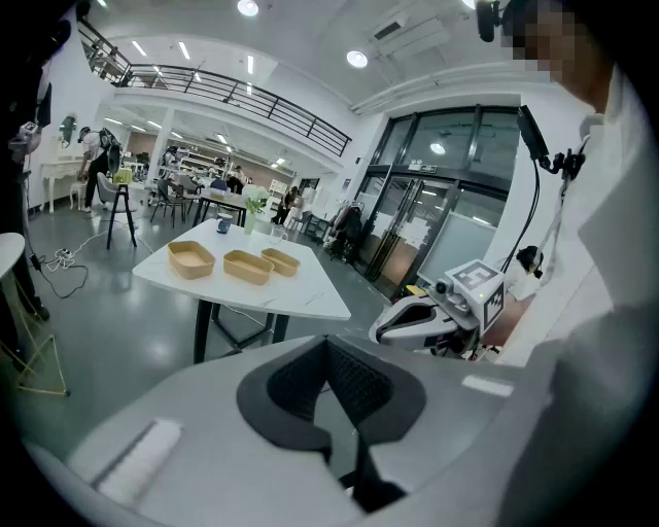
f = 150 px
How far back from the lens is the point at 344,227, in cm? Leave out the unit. 323.0
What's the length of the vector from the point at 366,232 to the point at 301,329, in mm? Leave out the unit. 2466
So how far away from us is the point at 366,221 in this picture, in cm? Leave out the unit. 314.2
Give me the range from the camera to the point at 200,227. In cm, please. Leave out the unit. 63.7
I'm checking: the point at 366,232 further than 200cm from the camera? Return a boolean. True
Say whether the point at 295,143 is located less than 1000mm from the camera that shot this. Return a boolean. False
